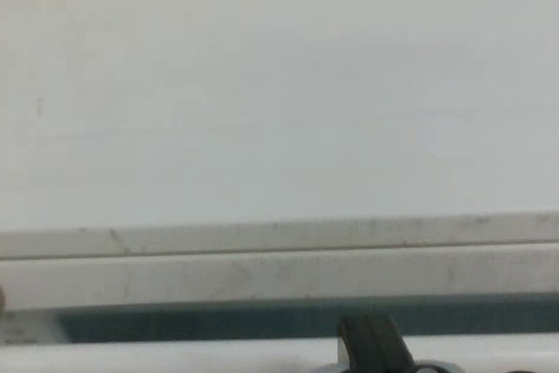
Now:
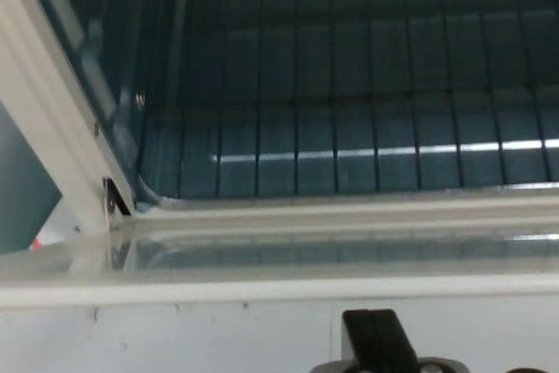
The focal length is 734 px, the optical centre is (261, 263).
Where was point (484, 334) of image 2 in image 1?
out of view
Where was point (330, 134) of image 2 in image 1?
out of view
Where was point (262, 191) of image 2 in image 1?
out of view
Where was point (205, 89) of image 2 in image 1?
hidden
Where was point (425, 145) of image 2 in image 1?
out of view
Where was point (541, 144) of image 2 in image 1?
out of view
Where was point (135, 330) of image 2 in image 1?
out of view
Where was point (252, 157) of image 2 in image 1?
out of view
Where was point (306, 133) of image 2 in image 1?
out of view
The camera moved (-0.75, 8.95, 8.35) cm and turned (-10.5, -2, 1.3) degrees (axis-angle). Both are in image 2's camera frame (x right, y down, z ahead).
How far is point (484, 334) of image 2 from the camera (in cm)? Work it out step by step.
Same point in image 1: out of view, so can't triangulate
Depth by eye: about 39.6 cm
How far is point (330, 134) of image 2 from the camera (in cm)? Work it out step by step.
Same point in image 1: out of view, so can't triangulate
Depth by eye: about 44.7 cm
